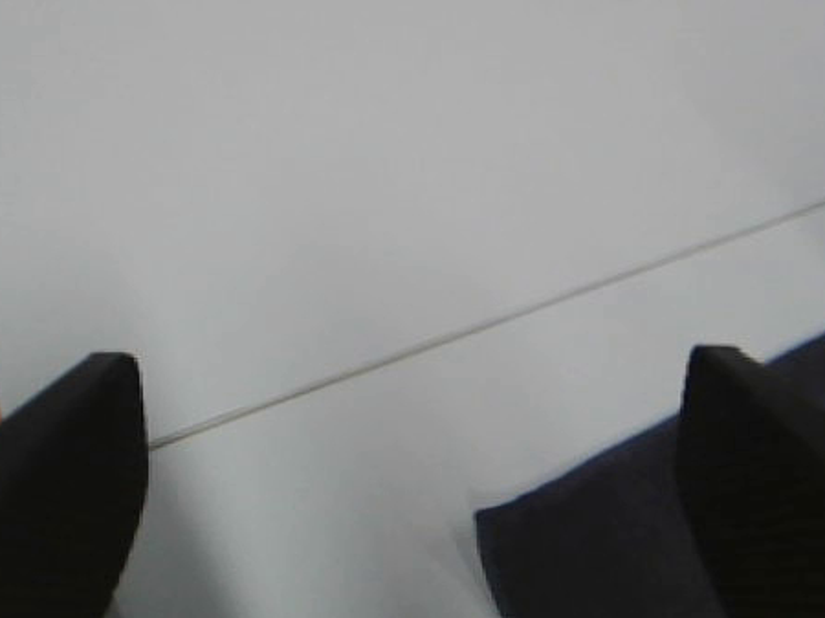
**Question:** Tell me the end-effector-frame translation to the towel at (598, 545). In centimetres, please.
**Answer:** 9.0 cm to the right, 23.2 cm down and 22.6 cm forward from the fingertips.

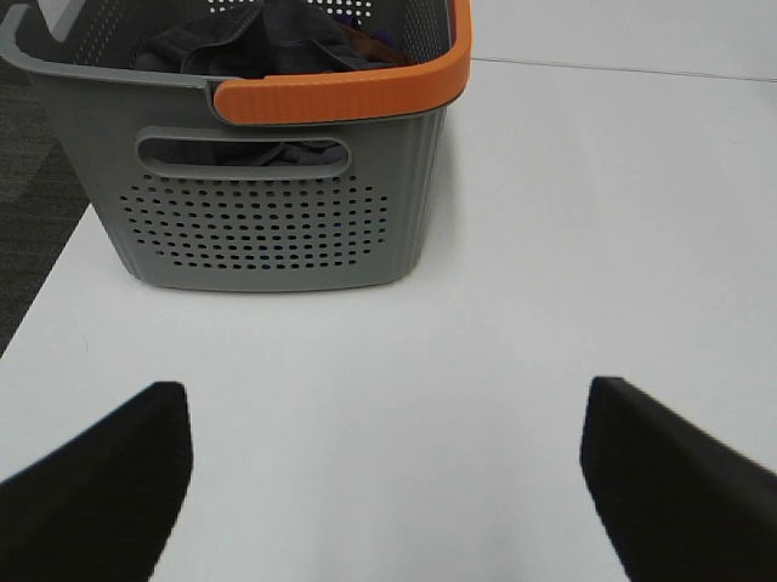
**Question:** Tell me the end-effector-frame translation to the dark charcoal towel at (261, 43). In centimetres, please.
**Answer:** 9.7 cm to the left, 6.7 cm up and 43.0 cm forward from the fingertips.

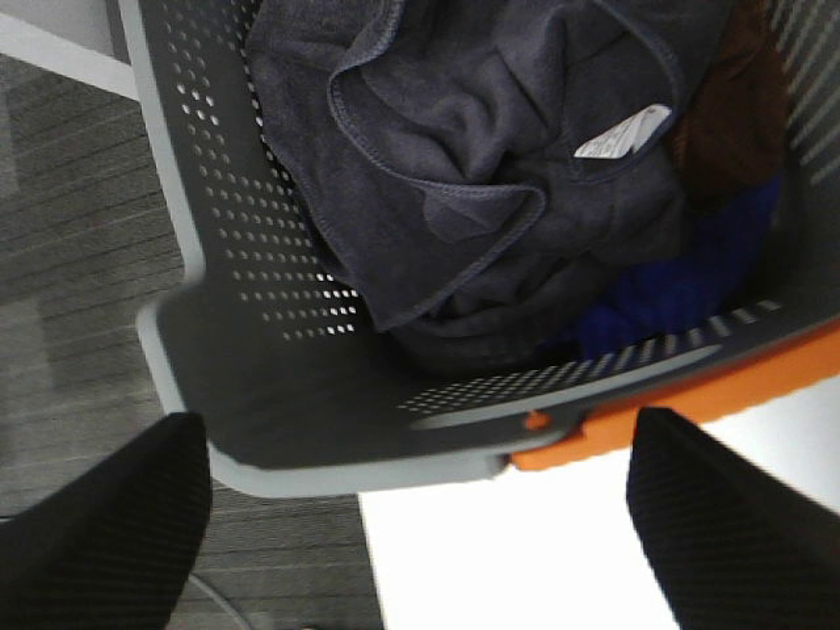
**Question:** Tell me the end-effector-frame translation to the towel at (486, 197). In centimetres, please.
**Answer:** 3.3 cm to the right, 0.8 cm up and 18.0 cm forward from the fingertips.

